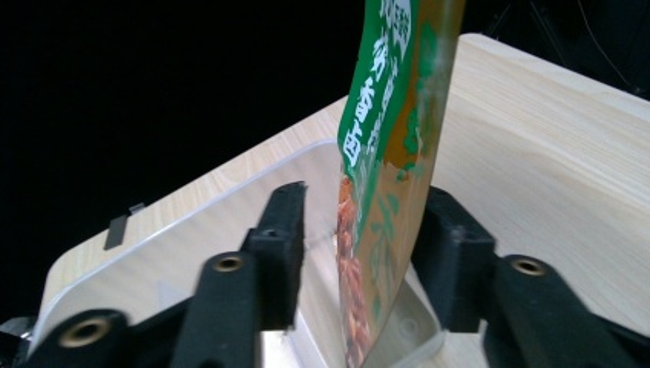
Of pixel (509, 109) and the container at (190, 223), the camera is farther from pixel (509, 109).
The camera is separated from pixel (382, 353) by 0.228 metres.
From the container at (190, 223) to pixel (528, 244) it is 0.247 metres.
Comparing how far pixel (276, 256) and pixel (594, 42) are from the camera, the farther is pixel (594, 42).
